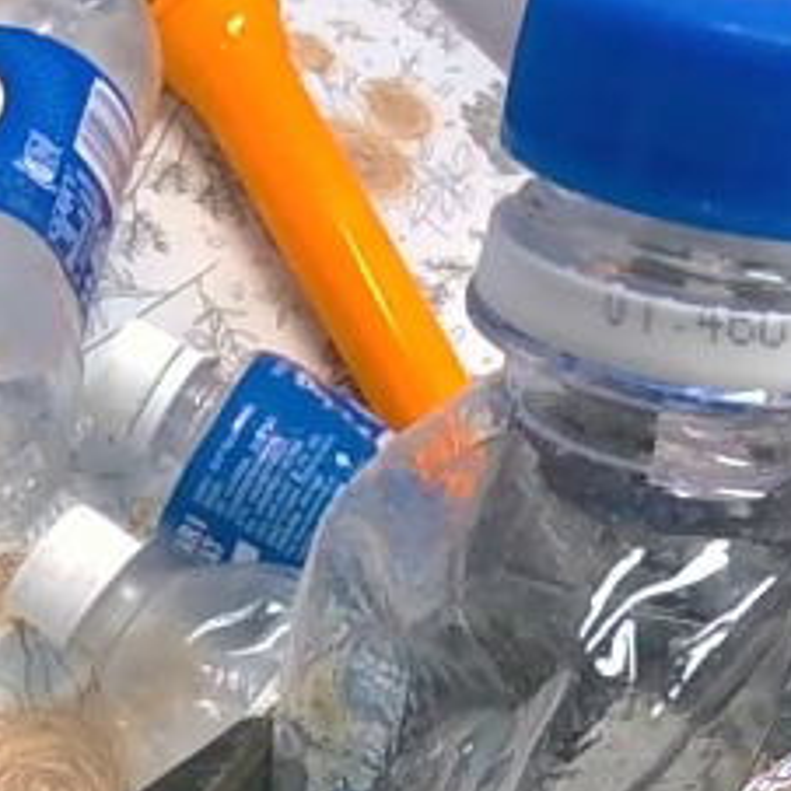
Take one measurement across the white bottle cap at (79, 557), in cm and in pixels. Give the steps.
Actual span ≈ 2.9 cm
Edges: (29, 622), (108, 520)
Span in the image = √((108 − 29)² + (622 − 520)²) = 129 px
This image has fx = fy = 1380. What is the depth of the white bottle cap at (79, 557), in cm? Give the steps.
Distance from the camera = focal length × actual span ÷ span in the image = 1380 × 2.9 ÷ 129 = 31.0 cm
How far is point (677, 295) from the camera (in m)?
0.097
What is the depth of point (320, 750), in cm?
12.2
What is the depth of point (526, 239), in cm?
10.1
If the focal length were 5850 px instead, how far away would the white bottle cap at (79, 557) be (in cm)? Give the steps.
Distance from the camera = focal length × actual span ÷ span in the image = 5850 × 2.9 ÷ 129 = 131.5 cm
